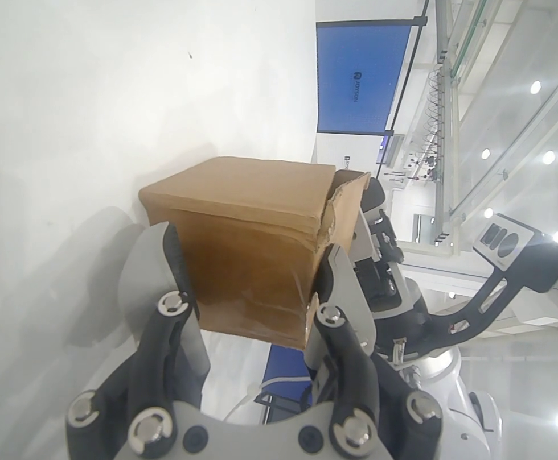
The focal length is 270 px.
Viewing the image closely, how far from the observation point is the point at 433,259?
5921 mm

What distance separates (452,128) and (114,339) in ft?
22.970

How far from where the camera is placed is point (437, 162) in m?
6.331

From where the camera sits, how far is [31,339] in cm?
7.5

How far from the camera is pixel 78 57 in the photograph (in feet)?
0.270

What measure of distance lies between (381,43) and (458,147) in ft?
13.680

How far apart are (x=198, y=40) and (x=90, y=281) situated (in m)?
0.135

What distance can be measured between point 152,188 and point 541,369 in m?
7.065

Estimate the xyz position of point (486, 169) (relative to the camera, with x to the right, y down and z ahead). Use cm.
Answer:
(410.6, -119.3, 561.7)

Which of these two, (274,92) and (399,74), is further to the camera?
(399,74)

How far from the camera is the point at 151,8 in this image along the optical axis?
0.362 ft

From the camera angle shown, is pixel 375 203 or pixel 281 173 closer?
pixel 281 173

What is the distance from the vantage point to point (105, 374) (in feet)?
0.351

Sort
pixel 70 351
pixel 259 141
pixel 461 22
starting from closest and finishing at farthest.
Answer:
pixel 70 351 → pixel 259 141 → pixel 461 22

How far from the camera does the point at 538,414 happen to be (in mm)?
4370

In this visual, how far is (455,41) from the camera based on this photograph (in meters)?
5.019

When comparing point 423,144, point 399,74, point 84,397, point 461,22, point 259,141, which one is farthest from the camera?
point 423,144

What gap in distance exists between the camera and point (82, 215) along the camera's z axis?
90mm

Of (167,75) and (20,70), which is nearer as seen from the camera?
(20,70)

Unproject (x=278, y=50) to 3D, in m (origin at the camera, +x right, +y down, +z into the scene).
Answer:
(0.000, -0.187, 0.293)

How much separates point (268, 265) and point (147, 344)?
5.5cm

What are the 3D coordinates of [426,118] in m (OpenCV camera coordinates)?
(3.000, -2.264, 5.833)

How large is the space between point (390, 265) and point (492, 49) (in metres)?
6.807
